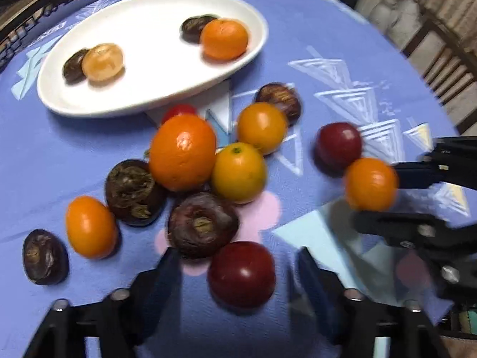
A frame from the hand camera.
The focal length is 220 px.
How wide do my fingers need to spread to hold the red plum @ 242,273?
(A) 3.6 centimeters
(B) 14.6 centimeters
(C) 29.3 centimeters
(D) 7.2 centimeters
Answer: A
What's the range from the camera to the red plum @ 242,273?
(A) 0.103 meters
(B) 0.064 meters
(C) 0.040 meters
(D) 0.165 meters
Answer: A
